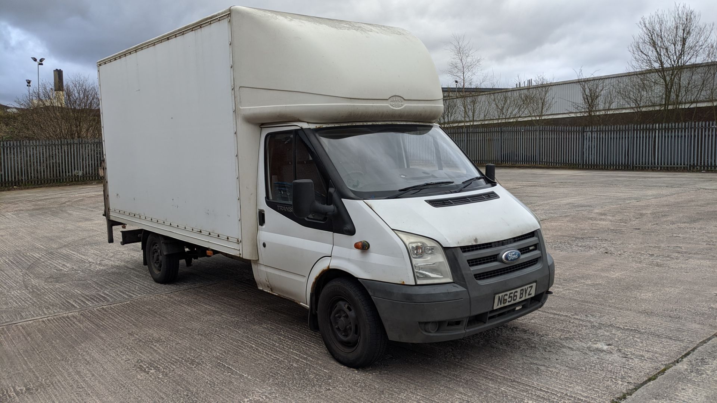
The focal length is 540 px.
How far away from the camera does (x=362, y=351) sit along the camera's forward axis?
4.14 metres

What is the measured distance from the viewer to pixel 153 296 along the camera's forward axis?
6852 millimetres

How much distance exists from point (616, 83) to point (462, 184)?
27214mm

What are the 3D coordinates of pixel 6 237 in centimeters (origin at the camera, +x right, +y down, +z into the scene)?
(-759, 77, 1163)

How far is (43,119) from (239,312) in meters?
25.6

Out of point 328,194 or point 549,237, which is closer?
point 328,194

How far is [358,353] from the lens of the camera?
420 cm

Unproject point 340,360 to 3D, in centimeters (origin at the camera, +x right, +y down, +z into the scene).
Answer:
(-15, 129, 439)

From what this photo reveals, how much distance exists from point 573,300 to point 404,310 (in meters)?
2.87

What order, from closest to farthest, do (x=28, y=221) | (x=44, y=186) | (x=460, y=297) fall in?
1. (x=460, y=297)
2. (x=28, y=221)
3. (x=44, y=186)

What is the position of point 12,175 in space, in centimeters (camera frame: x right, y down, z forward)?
(-1522, -116, 2375)

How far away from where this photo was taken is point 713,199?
13.2 m

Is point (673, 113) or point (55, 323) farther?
point (673, 113)

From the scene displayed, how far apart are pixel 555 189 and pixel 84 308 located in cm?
1458

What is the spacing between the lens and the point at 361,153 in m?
4.69

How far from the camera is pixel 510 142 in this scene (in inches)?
1153

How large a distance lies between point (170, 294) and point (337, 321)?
333 centimetres

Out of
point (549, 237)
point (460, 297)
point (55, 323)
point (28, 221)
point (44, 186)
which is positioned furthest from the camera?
point (44, 186)

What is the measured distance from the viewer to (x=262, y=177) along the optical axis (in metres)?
5.25

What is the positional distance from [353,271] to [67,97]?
92.3 ft

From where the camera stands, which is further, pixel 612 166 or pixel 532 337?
pixel 612 166

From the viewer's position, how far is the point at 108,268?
28.0 ft

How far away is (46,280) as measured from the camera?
775cm
